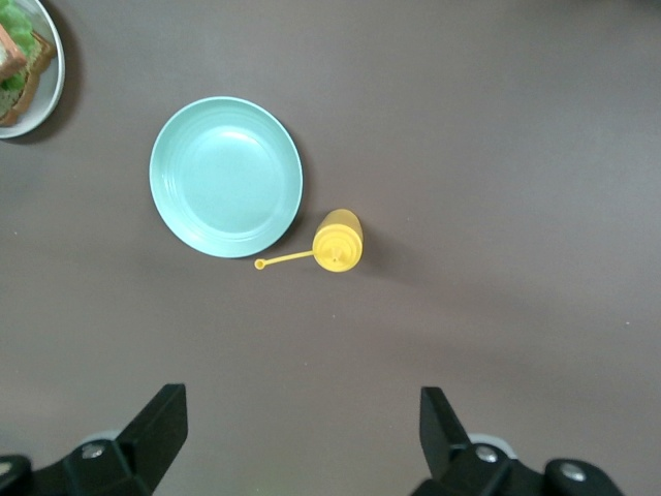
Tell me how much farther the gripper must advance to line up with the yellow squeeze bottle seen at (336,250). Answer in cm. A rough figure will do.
22
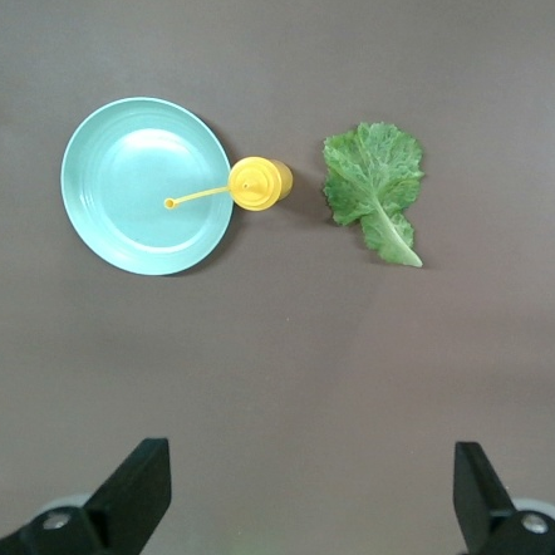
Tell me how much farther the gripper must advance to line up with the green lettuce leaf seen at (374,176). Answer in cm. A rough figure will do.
40
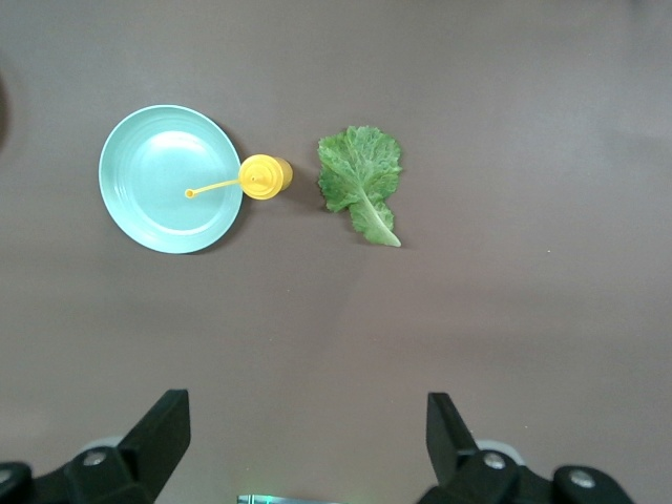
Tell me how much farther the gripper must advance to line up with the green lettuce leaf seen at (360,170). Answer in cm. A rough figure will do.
40
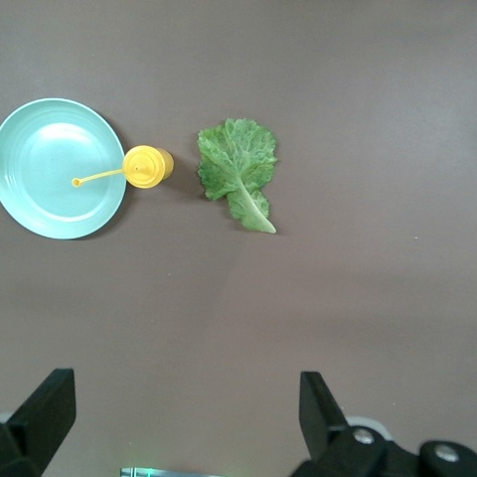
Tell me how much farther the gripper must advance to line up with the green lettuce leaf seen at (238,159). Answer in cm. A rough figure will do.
40
